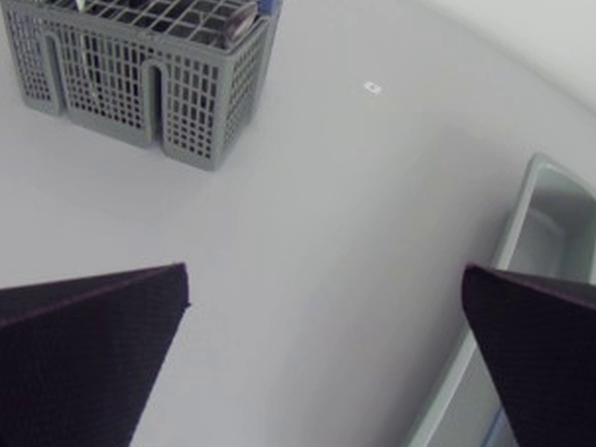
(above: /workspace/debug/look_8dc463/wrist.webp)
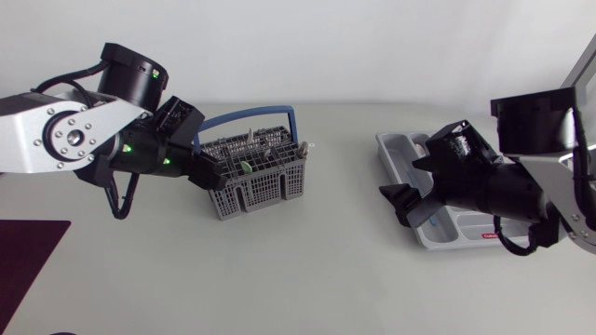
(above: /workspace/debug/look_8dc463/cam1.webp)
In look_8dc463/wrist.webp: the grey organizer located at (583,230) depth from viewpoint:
357 mm
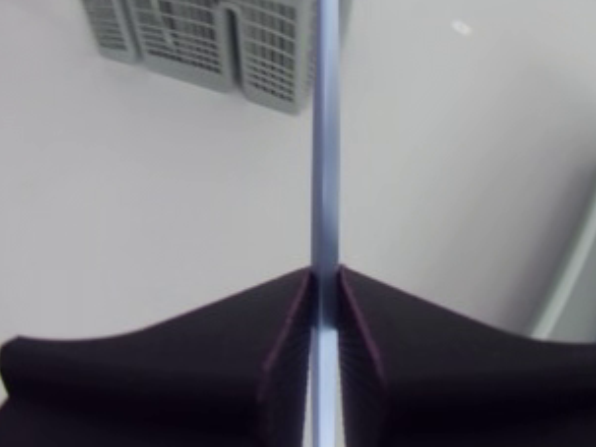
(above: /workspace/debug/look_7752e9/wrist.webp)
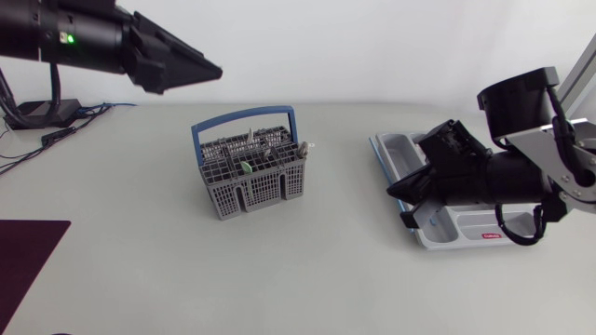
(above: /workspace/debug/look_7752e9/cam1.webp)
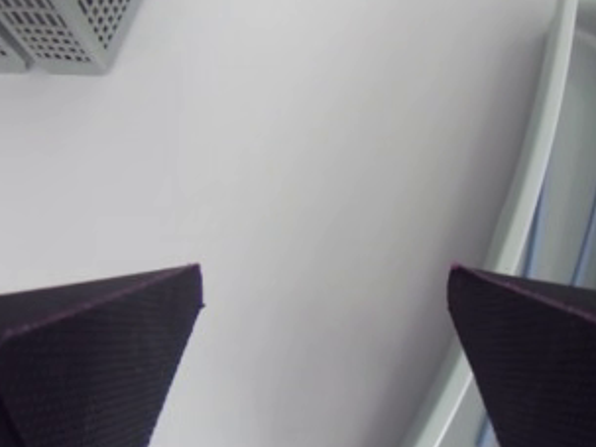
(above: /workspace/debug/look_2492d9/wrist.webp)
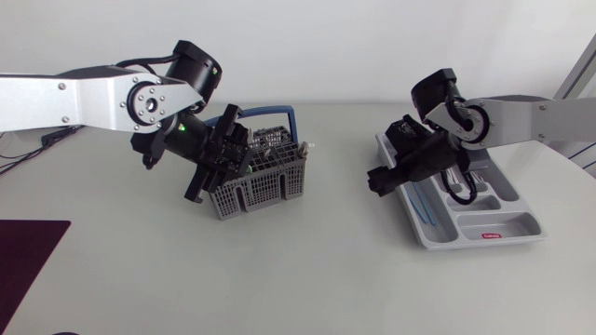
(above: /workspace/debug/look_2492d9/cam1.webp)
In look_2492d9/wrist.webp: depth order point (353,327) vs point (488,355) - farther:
point (353,327)
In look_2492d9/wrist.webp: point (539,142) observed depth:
173 mm
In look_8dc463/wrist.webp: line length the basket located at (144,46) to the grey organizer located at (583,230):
401 mm
